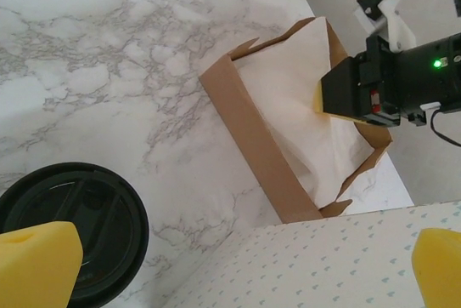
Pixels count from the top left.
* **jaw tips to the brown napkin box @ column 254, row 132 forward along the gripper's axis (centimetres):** 23.6
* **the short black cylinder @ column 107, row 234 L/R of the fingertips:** left
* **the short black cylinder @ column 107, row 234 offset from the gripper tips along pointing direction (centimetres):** 7.2
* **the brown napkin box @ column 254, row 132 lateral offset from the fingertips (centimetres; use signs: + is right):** 0.5
